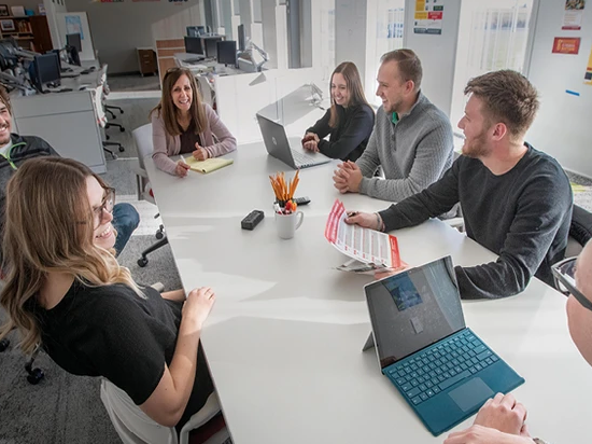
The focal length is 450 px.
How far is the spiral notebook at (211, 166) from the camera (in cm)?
260.4
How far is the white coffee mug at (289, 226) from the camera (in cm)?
175.0
